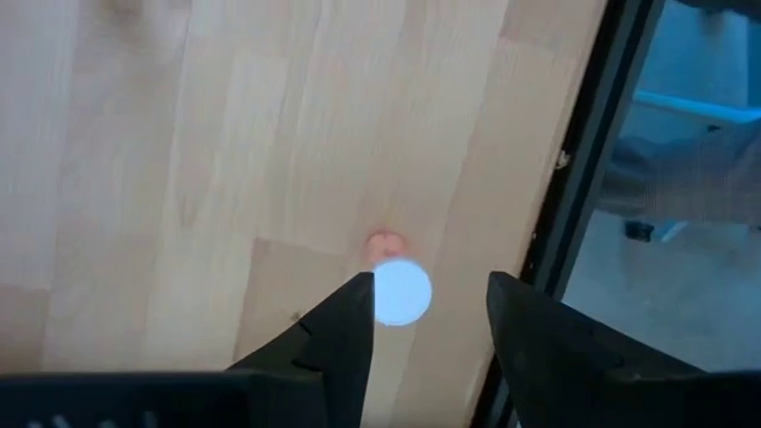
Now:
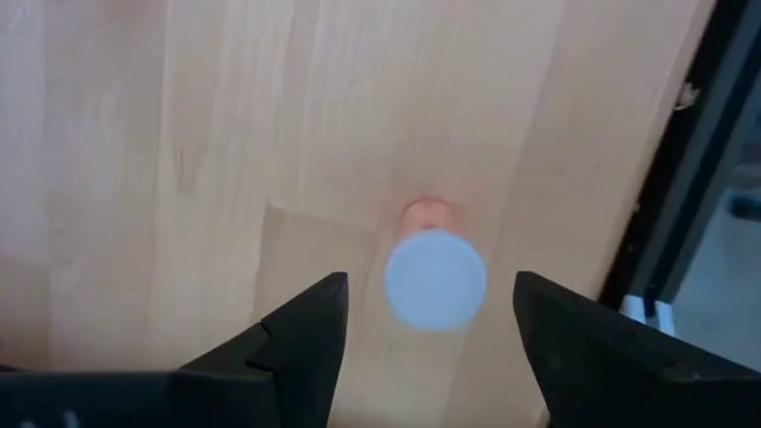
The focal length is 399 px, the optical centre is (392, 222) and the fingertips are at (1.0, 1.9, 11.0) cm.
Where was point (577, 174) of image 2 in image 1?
[491, 212]
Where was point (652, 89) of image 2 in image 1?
[541, 148]
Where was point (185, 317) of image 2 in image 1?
[178, 331]
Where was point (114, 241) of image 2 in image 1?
[116, 268]
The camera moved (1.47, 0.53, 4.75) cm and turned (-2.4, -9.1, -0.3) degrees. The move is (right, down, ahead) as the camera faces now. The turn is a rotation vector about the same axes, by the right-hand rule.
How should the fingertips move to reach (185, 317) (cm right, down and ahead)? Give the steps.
In image 1: (178, 331)
Lens distortion: small
Without the rotation = (178, 331) rotated by (2.4, 9.1, 0.3) degrees = (255, 306)
Shift in x = 255 - 185 = 70 px
Pixels from centre = 255 - 392 = -137 px
Depth = (focal length × move right - pixels from centre × move ahead) / shift = (399 × 1.47 - (-137) × 4.75) / 70 = (586.53 - (-650.75)) / 70 = 1237.28 / 70 = 17.7 cm
Right of the camera = (x - centre x) × depth / focal length = (185 - 392) × 17.7 / 399 = -9.2 cm
Down from the camera = (y - centre y) × depth / focal length = (317 - 222) × 17.7 / 399 = 4.2 cm
Offset = (right, down, depth) - fingertips = (-9.2, 4.2, 17.7) - (1.0, 1.9, 11.0) = (-10.2, 2.3, 6.7) cm
Would the fingertips close on that exact spot? no
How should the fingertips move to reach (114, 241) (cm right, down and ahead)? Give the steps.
In image 1: (116, 268)
Lens distortion: small
Without the rotation = (116, 268) rotated by (2.4, 9.1, 0.3) degrees = (202, 247)
Shift in x = 202 - 114 = 88 px
Pixels from centre = 202 - 392 = -190 px
Depth = (focal length × move right - pixels from centre × move ahead) / shift = (399 × 1.47 - (-190) × 4.75) / 88 = (586.53 - (-902.5)) / 88 = 1489.03 / 88 = 16.9 cm
Right of the camera = (x - centre x) × depth / focal length = (114 - 392) × 16.9 / 399 = -11.8 cm
Down from the camera = (y - centre y) × depth / focal length = (241 - 222) × 16.9 / 399 = 0.8 cm
Offset = (right, down, depth) - fingertips = (-11.8, 0.8, 16.9) - (1.0, 1.9, 11.0) = (-12.8, -1.1, 5.9) cm
Would the fingertips close on that exact spot? no
